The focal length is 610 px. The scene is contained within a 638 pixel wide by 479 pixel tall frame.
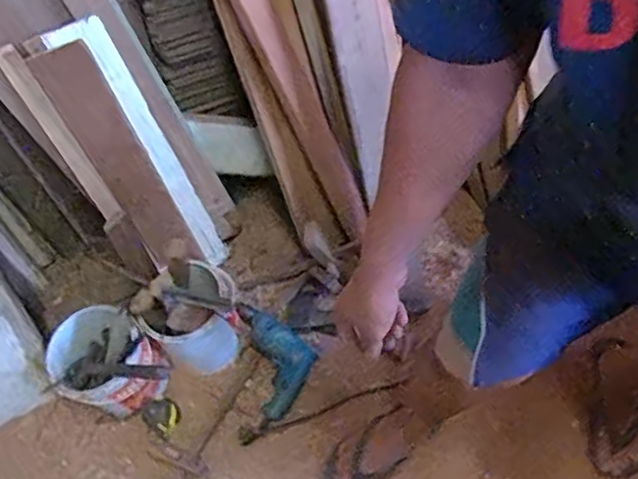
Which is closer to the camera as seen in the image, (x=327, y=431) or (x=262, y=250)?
(x=327, y=431)

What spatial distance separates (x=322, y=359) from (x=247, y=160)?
49.4cm

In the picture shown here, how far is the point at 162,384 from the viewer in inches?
50.10

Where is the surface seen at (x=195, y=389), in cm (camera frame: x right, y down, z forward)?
(-26.3, 32.0, 130.4)

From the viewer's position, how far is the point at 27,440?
1.31 metres

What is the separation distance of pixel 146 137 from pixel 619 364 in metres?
1.02

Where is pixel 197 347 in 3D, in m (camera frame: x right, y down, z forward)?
(-0.263, 0.233, 1.319)

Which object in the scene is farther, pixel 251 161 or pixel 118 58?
pixel 251 161

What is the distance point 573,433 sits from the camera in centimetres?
120.7

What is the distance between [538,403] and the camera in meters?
1.23

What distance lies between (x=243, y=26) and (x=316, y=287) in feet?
1.91

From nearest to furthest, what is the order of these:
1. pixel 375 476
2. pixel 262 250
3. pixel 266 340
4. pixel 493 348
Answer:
1. pixel 493 348
2. pixel 375 476
3. pixel 266 340
4. pixel 262 250

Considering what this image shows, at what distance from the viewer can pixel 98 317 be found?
4.105ft

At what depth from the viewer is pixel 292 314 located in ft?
4.47

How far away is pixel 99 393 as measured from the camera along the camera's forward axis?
117.8cm

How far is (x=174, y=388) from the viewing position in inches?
51.03

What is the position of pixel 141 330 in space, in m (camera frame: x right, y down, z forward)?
(-0.344, 0.177, 1.187)

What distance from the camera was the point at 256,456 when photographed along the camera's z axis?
4.015ft

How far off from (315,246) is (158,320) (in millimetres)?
369

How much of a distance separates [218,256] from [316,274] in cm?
23.0

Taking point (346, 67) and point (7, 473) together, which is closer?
point (346, 67)

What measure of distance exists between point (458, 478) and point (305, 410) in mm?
328

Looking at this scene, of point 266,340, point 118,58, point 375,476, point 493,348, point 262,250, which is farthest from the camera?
point 262,250
